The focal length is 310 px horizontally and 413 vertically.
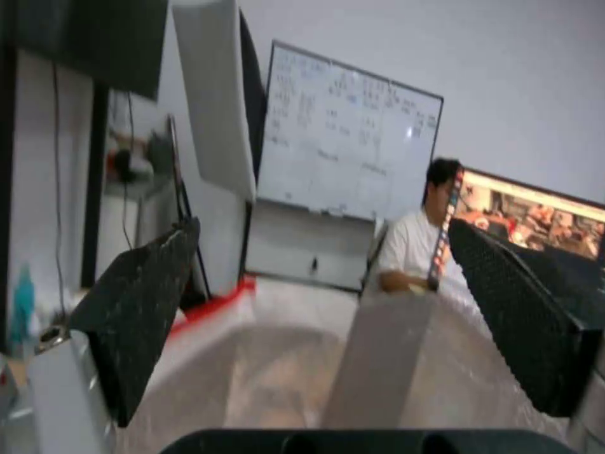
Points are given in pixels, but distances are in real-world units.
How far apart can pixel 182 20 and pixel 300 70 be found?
1148mm

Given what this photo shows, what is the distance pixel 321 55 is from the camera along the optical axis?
97.30 inches

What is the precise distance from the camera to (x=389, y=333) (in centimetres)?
29.6

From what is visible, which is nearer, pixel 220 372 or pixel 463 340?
pixel 220 372

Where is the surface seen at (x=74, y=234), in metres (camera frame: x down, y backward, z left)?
(0.019, -1.091, 0.801)

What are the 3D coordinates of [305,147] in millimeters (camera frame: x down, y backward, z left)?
(-496, -2601, -24)

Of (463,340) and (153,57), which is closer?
(463,340)

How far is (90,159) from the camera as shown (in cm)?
111.9

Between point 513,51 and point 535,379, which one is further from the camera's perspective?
point 513,51

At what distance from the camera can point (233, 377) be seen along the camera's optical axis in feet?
0.83

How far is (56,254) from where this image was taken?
0.98 m

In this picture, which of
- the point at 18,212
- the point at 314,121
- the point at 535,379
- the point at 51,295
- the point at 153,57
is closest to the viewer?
the point at 535,379

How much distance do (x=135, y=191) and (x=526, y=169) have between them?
3.36m

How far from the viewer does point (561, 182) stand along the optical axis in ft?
10.07

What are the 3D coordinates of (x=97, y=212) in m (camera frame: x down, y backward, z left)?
(-0.042, -1.165, 0.769)

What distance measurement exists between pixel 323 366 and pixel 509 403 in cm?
15.8

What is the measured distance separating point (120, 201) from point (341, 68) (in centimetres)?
178.0

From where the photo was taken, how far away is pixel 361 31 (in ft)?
8.48

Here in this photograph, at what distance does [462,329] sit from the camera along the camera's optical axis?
0.29 meters

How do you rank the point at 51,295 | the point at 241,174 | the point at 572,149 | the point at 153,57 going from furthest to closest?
1. the point at 572,149
2. the point at 241,174
3. the point at 153,57
4. the point at 51,295

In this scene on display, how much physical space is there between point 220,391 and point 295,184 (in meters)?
2.42

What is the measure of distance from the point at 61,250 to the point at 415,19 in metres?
2.76

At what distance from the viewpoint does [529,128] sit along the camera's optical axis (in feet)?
9.62
